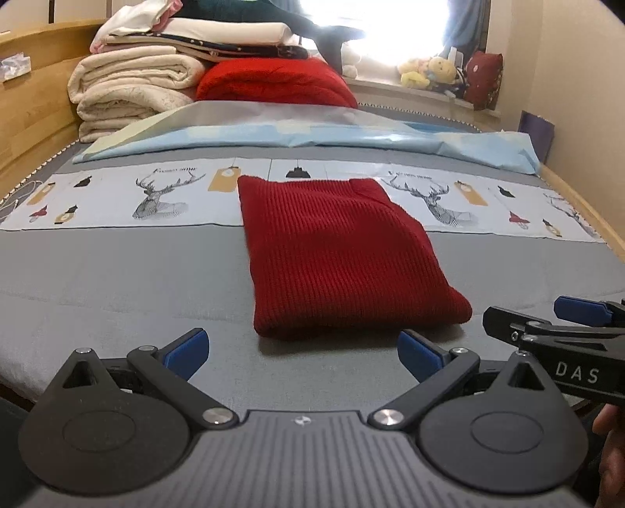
### Distance of the surface at 83,188 from the lens? A rough figure will do. Tell me briefly.
25 inches or so.

### What's the depth of the surface at 154,302 in this frame? A rough figure will do. Tell me briefly.
Estimated at 14 inches.

### Which object, the surface at 151,244 or the surface at 363,70, has more distance to the camera? Tell me briefly.
The surface at 363,70, by depth.

### If you stretched a string from the surface at 429,78 straight to the surface at 154,302, how long would it be? A rough figure will do. Tell me briefly.
Around 69 inches, point to point.

### Let me know whether the surface at 502,71 is farther from the camera than 80 inches. Yes or no?
No

### Need depth of the surface at 166,94 from the camera. A rough figure will do. Tell me briefly.
I'd say 34 inches.

### How far does the surface at 429,78 lie from the point of view of this shot? A rough figure will do. Tell me briefly.
Looks like 53 inches.

